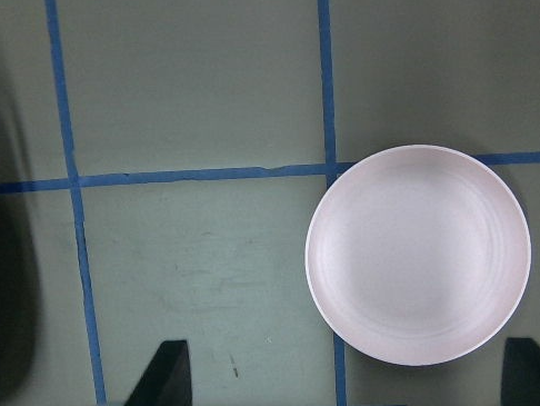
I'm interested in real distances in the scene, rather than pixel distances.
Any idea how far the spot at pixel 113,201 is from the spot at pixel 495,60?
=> About 367 mm
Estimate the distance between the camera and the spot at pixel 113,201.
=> About 498 mm
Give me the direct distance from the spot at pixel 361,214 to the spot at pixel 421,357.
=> About 143 mm
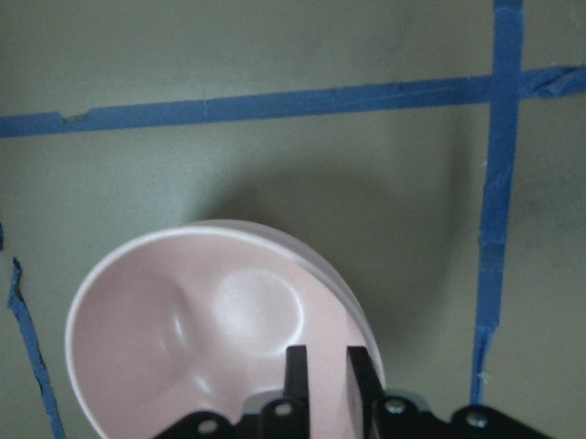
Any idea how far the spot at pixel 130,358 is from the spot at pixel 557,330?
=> About 184 mm
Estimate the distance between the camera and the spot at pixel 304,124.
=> About 176 mm
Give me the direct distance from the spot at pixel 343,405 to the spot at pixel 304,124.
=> About 121 mm
